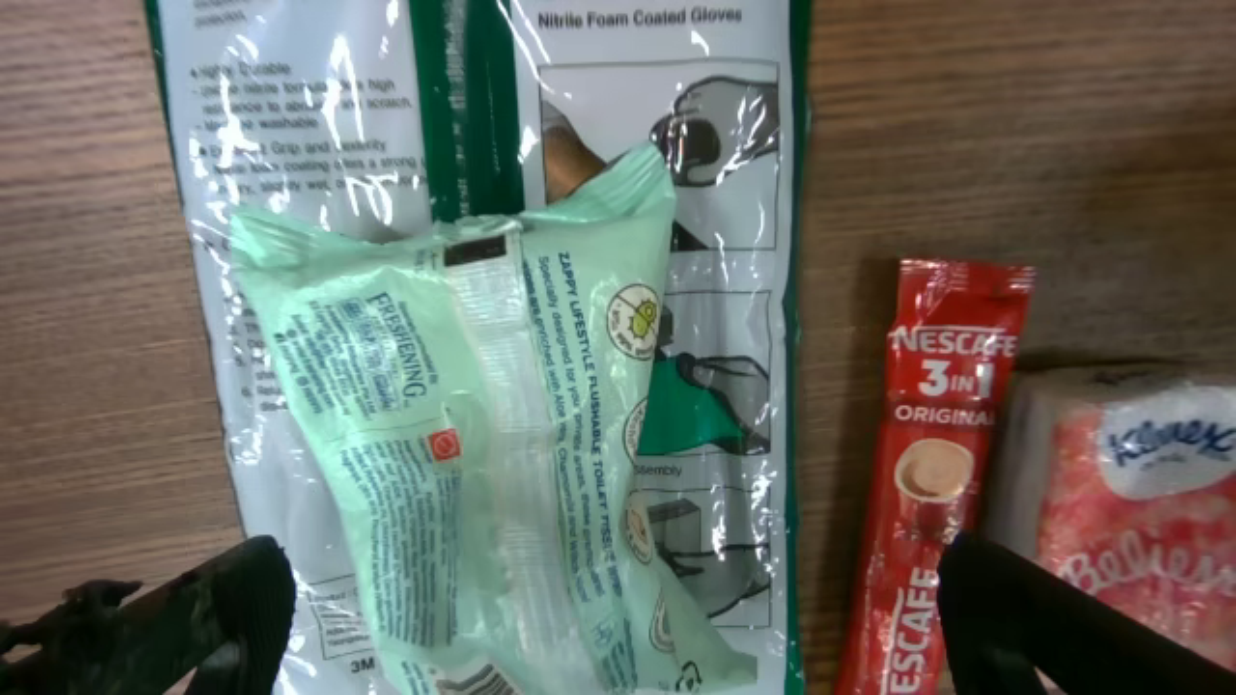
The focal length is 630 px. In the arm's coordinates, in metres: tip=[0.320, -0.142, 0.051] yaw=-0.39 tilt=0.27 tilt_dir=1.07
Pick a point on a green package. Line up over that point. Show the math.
Green package: at (460, 338)
Spot straight below the gripper: (611, 510)
Gap right in the image ≈ -0.027 m
Gap up in the image ≈ 0.031 m
Image right, in the arm's axes = (cos(yaw), sin(yaw)) = (cos(-0.39), sin(-0.39)) = (0.925, -0.380)
Image up, in the arm's axes = (-sin(yaw), cos(yaw)) = (0.380, 0.925)
Move = gap right * image right + gap up * image up = -0.027 * (0.925, -0.380) + 0.031 * (0.380, 0.925) = (-0.013, 0.039) m
Target = tip + move = (0.320, -0.142) + (-0.013, 0.039) = (0.307, -0.103) m
Length of the move = sqrt((-0.013)^2 + 0.039^2) = 0.041 m
Lined up already (within 0.02 m)? 0.041 >= 0.02, so no
